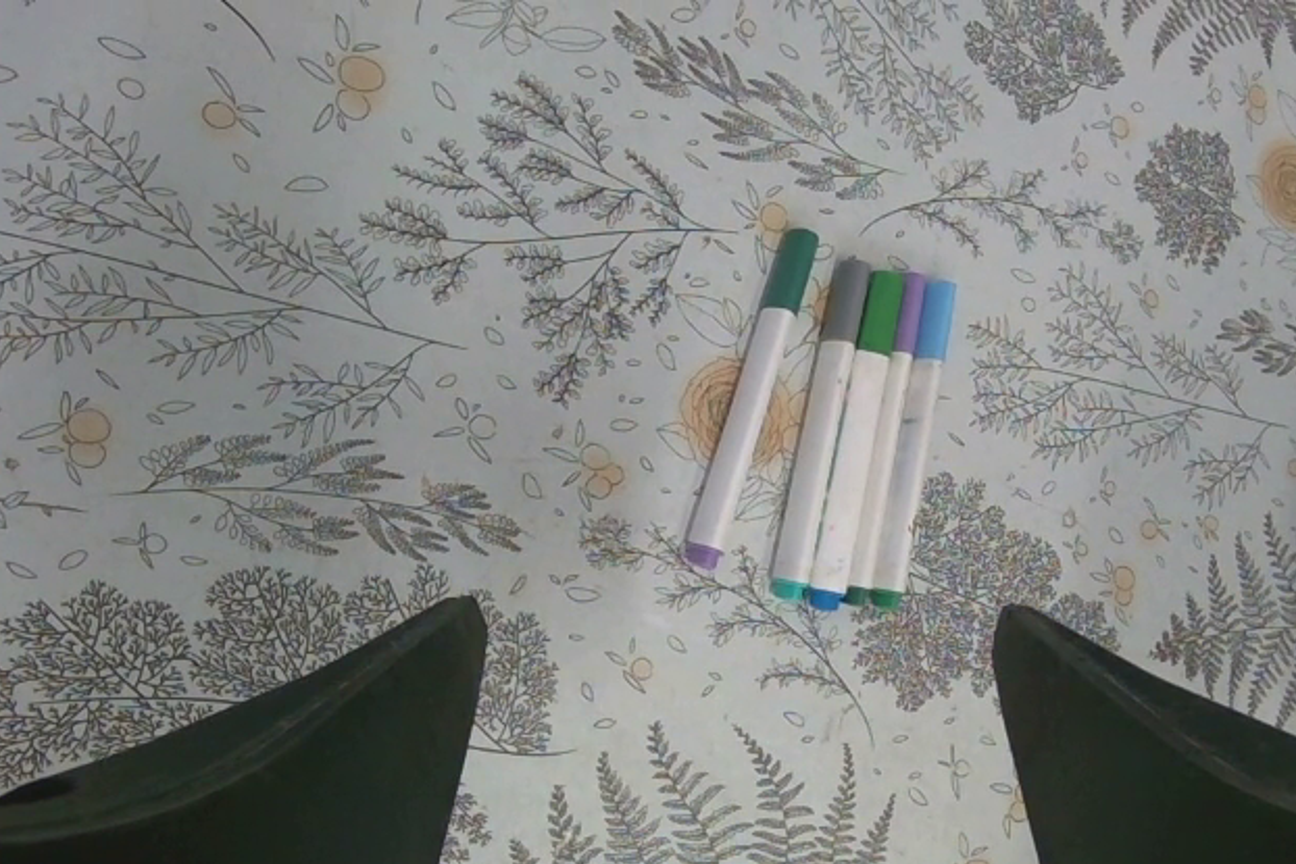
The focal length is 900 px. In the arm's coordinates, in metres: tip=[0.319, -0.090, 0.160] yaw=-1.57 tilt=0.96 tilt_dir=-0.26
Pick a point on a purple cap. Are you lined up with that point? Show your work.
Purple cap: at (915, 280)
Spot straight below the gripper: (586, 582)
Gap right in the image ≈ 0.116 m
Gap up in the image ≈ 0.109 m
Image right, in the arm's axes = (cos(yaw), sin(yaw)) = (cos(-1.57), sin(-1.57)) = (0.001, -1.000)
Image up, in the arm's axes = (-sin(yaw), cos(yaw)) = (1.000, 0.001)
Move = gap right * image right + gap up * image up = 0.116 * (0.001, -1.000) + 0.109 * (1.000, 0.001) = (0.109, -0.116) m
New position = tip + move = (0.319, -0.090) + (0.109, -0.116) = (0.428, -0.206) m
Distance to move = sqrt(0.109^2 + (-0.116)^2) = 0.159 m
Lined up (within 0.02 m)? 0.159 >= 0.02, so no
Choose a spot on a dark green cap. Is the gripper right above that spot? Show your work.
Dark green cap: at (786, 286)
Spot straight below the gripper: (586, 582)
Gap right in the image ≈ 0.066 m
Gap up in the image ≈ 0.102 m
Image right, in the arm's axes = (cos(yaw), sin(yaw)) = (cos(-1.57), sin(-1.57)) = (0.001, -1.000)
Image up, in the arm's axes = (-sin(yaw), cos(yaw)) = (1.000, 0.001)
Move = gap right * image right + gap up * image up = 0.066 * (0.001, -1.000) + 0.102 * (1.000, 0.001) = (0.102, -0.066) m
New position = tip + move = (0.319, -0.090) + (0.102, -0.066) = (0.421, -0.156) m
Distance to move = sqrt(0.102^2 + (-0.066)^2) = 0.121 m
Lined up (within 0.02 m)? 0.121 >= 0.02, so no
